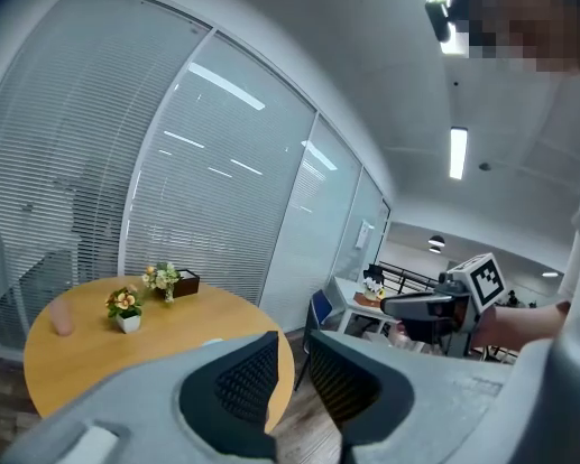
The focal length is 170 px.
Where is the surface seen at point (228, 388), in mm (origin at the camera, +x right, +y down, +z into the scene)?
(-30, 73, 59)

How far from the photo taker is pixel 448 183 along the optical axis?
280.9 centimetres

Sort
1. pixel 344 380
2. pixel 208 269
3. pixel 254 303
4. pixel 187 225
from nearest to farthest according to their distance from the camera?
pixel 344 380 → pixel 187 225 → pixel 208 269 → pixel 254 303

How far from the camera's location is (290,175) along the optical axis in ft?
4.75

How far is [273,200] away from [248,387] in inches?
53.61

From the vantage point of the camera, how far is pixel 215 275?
1.16 metres

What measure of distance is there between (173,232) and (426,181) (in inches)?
181.24

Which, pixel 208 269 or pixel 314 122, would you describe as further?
pixel 314 122

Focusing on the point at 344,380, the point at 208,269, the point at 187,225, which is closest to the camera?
the point at 344,380

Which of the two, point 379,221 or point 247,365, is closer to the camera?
point 247,365

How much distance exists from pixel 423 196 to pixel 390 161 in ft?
4.17

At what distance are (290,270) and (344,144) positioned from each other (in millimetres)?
1640

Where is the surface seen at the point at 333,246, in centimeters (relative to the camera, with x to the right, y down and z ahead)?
(57.6, 18.1, 217.9)

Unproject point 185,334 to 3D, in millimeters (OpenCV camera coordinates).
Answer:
(-395, 373, 510)

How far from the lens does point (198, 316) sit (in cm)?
64.9

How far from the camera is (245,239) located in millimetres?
1275

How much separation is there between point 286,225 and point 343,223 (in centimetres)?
104.9

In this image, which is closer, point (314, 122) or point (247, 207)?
point (247, 207)

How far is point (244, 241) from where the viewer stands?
4.167 feet

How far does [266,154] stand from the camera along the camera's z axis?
4.101 feet

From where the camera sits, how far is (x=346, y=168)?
2.02 m

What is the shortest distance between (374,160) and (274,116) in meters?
2.04

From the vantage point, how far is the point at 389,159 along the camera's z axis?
9.878 feet
